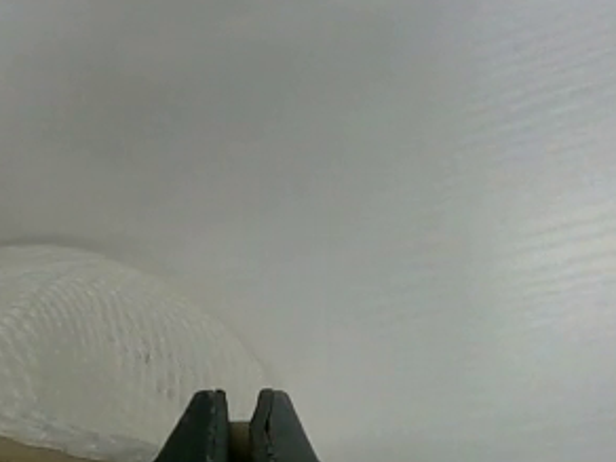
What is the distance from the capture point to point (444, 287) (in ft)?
0.853

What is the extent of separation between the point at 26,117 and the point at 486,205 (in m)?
0.154

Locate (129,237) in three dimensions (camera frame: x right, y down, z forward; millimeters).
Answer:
(-60, 2, 274)

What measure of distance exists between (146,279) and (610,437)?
155mm

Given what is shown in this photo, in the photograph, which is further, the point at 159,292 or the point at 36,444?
the point at 159,292

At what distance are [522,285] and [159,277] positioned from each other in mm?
116

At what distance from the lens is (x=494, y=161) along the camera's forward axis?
25.7cm

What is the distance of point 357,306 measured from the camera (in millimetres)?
264

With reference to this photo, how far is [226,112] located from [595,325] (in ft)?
0.432

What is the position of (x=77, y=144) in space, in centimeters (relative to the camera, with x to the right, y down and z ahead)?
(-7.8, -2.9, 27.6)

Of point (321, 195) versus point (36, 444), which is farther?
point (321, 195)

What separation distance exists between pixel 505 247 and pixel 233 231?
0.279 feet

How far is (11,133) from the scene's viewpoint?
27.9cm

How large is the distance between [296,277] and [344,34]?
0.077 m

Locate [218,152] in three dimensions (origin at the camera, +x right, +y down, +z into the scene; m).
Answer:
(-0.029, -0.025, 0.269)

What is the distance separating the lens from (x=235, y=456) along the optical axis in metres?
0.116

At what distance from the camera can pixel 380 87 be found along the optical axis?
0.261 m

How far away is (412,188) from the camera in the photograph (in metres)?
0.260

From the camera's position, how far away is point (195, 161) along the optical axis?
0.886 ft

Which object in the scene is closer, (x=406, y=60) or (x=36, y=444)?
(x=36, y=444)

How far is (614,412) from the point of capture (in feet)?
0.834
